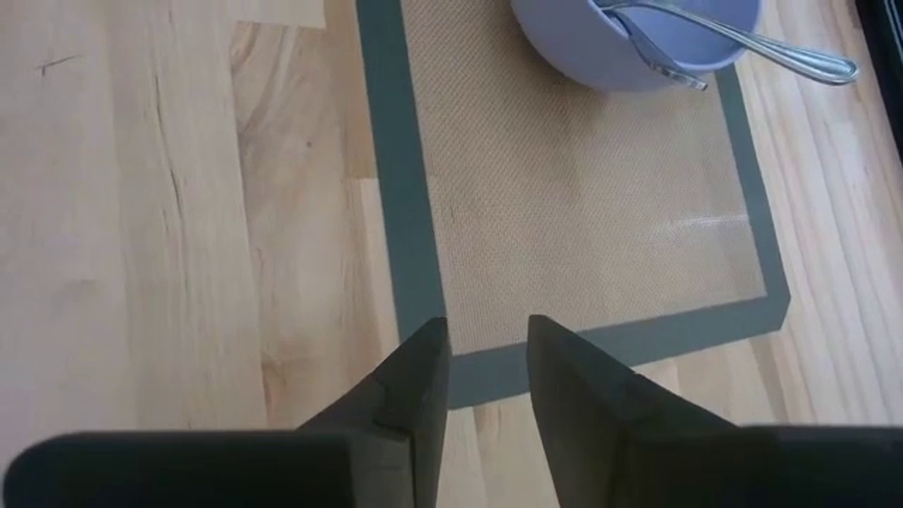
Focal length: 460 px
Which direction, right or left, in the image should the metal spoon at (828, 69) be carried to place it onto the cup at (579, 37)?
left

In pixel coordinates, is x of the metal spoon at (828, 69) minus x of the cup at (579, 37) negative or positive?
positive

